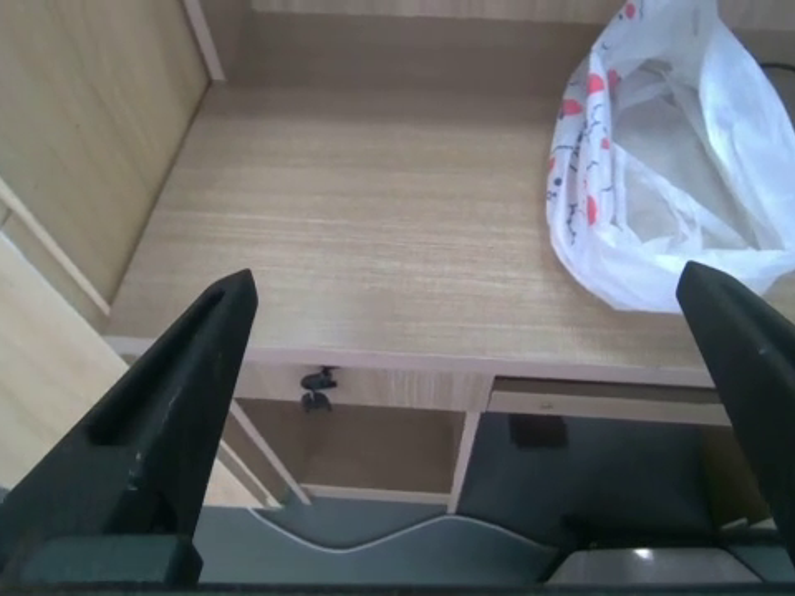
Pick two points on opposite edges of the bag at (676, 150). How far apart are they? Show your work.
Actual size ~ 21.3 cm
Opposite edges: (547, 182), (790, 123)
Apparent size = sqrt((790 - 547)**2 + (182 - 123)**2) = 250 px
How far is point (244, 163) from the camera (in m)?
0.525
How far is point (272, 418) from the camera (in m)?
0.752
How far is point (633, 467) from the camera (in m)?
1.086
